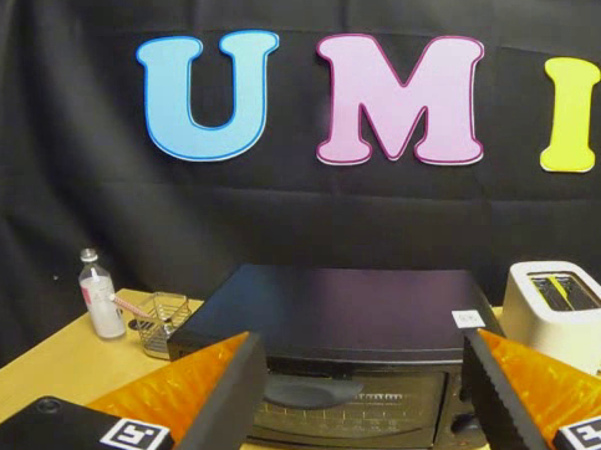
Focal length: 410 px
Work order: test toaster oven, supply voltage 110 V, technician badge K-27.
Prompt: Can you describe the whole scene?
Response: A dark toaster oven sits on a light wooden table, with a clear bottle and a small wire basket to its left and a white toaster to its right. Behind them hangs a black cloth with a blue U, a pink M and a yellow I on it. Parts of a gripper with orange and black pieces show along the bottom of the view.

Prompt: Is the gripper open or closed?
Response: Open

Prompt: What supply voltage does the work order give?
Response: 110 V

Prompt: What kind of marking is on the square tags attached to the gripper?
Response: A black and white blocky code pattern

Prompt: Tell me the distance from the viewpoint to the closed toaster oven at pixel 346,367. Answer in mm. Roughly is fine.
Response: 333

